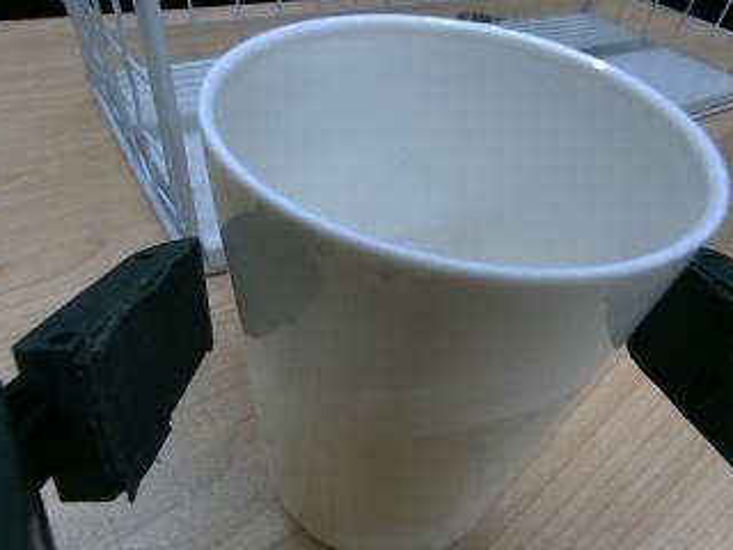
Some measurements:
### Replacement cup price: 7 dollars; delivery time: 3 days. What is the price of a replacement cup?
7 dollars

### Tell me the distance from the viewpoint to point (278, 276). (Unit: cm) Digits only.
6.1

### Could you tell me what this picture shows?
A plain white cup stands between two black gripper fingers on a light wooden surface, with a white wire basket or rack behind it.

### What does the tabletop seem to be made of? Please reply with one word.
Wood

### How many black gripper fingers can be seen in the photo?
Two black gripper fingers can be seen.

